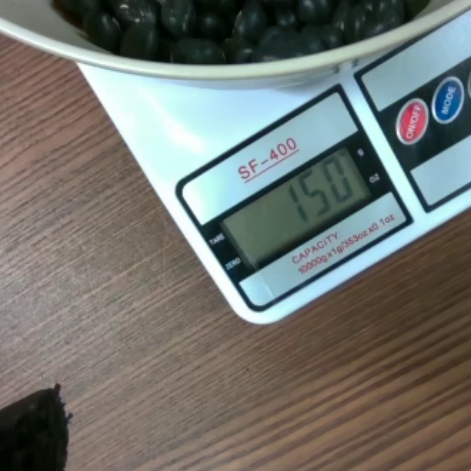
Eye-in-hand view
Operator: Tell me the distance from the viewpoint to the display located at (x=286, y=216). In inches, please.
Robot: about 6.5 in
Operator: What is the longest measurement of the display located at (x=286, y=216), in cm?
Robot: about 5.1 cm
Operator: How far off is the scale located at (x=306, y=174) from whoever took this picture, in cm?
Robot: about 16.3 cm
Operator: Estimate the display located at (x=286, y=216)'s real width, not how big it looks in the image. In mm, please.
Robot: about 20 mm
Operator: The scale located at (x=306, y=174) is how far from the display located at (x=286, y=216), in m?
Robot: about 0.016 m
